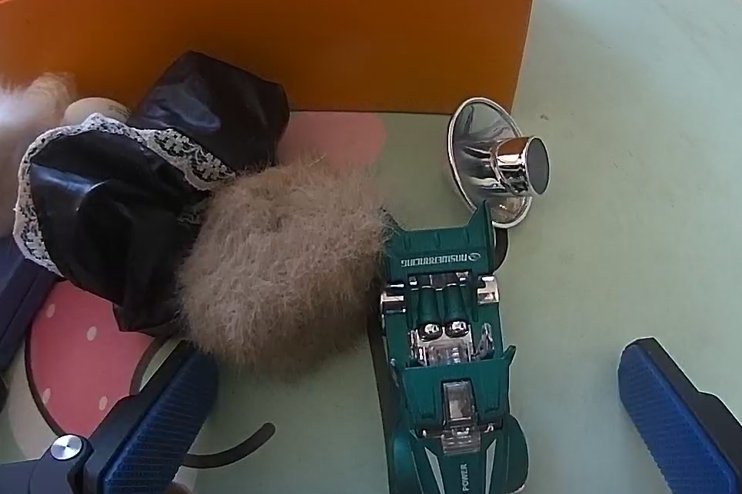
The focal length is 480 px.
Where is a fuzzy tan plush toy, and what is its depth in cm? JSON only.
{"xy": [280, 266], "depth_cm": 10.2}
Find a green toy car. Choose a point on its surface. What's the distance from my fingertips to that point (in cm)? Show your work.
Where the fingertips would meet: pixel (424, 351), depth ≈ 12.9 cm
Green toy car: pixel (459, 457), depth ≈ 8.8 cm
Ahead = object depth − fingertip depth = 8.8 − 12.9 = -4.1 cm
Right of the fingertips ≈ 0.7 cm
Down from the fingertips ≈ 1.1 cm
Distance = √(ahead² + right² + down²) = √((-4.1)² + 0.7² + 1.1²) = 4.3 cm
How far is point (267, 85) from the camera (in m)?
0.135
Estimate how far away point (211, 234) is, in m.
0.108
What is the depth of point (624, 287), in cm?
13.4
